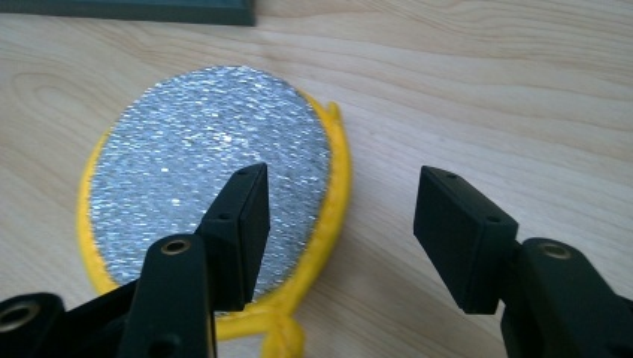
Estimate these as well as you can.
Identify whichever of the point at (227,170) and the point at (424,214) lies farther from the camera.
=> I think the point at (227,170).
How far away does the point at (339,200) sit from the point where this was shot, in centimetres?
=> Approximately 13.2 centimeters.
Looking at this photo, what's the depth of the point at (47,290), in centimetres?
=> That's 15.3 centimeters.
